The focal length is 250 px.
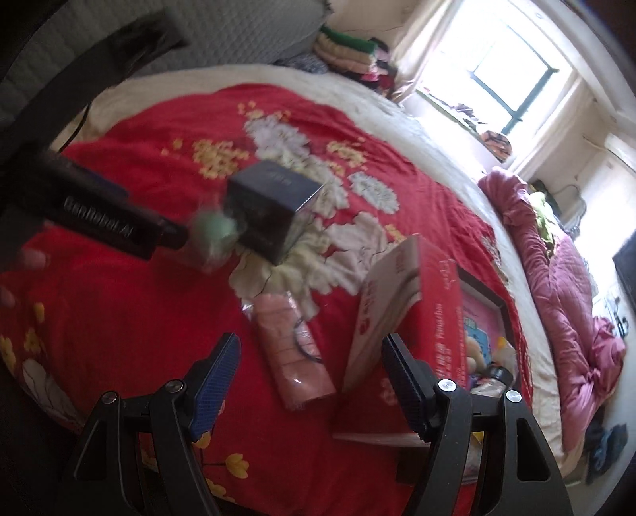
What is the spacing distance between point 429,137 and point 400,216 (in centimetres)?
111.2

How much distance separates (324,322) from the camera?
0.741 feet

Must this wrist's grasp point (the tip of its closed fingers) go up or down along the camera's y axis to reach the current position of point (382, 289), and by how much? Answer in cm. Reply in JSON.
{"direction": "up", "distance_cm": 2.1}

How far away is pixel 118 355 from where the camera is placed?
5.23 inches

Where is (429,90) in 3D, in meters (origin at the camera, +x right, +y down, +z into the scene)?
(1.446, -2.265, 2.175)

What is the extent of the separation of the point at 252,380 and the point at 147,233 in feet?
0.427

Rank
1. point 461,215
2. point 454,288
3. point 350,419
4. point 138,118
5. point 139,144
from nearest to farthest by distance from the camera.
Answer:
point 350,419 → point 454,288 → point 139,144 → point 138,118 → point 461,215

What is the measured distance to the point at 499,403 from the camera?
0.064 m

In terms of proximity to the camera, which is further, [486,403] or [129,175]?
[129,175]

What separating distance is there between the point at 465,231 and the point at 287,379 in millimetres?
502

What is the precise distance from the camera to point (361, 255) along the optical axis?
11.65 inches

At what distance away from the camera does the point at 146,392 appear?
0.129 m

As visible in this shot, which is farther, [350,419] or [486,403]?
[350,419]

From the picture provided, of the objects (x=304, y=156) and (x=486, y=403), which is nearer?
(x=486, y=403)

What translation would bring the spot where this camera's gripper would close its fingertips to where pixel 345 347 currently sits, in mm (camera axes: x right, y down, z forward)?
(29, 33, 91)

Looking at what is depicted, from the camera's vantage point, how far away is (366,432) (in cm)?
13.4

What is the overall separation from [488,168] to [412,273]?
318.9 cm

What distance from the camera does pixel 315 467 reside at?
145mm

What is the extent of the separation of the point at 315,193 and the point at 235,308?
13.5 centimetres

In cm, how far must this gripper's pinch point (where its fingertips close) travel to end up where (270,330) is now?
7.1

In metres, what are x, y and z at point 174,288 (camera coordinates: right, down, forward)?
(-0.119, 0.014, 0.187)

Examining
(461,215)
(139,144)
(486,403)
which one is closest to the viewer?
(486,403)

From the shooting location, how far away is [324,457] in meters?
0.152

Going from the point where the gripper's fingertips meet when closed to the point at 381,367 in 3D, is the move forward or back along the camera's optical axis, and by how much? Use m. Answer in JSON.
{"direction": "forward", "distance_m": 0.030}

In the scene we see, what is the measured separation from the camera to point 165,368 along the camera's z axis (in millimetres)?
146

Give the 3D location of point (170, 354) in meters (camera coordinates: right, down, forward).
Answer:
(-0.107, 0.062, 0.154)

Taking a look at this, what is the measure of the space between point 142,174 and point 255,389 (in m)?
0.268
